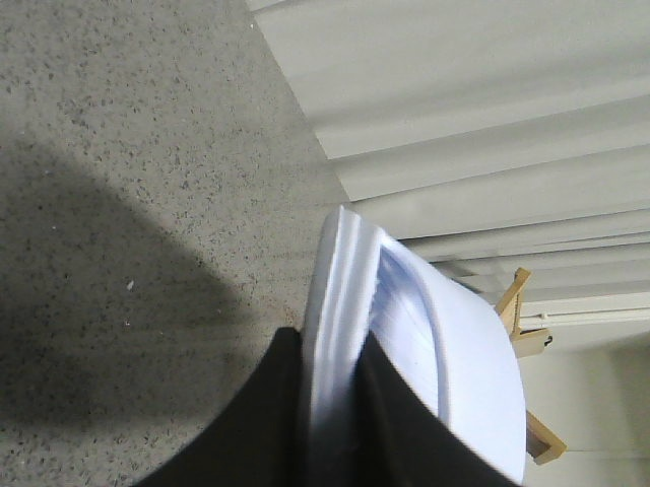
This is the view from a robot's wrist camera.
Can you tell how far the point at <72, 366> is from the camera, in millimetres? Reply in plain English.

Measured from the camera, the point at <72, 366> is 207 millimetres away.

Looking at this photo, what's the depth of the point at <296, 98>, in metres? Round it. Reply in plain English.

Relative to the camera, the point at <296, 98> sits at a depth of 0.58 metres.

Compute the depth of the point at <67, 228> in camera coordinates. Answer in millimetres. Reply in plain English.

Relative to the camera, the point at <67, 228> sits at a depth of 214 millimetres.

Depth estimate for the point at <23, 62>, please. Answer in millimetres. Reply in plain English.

The estimated depth of the point at <23, 62> from the camera is 202 millimetres.

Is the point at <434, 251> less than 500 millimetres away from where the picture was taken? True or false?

False.

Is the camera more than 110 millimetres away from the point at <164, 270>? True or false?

True.

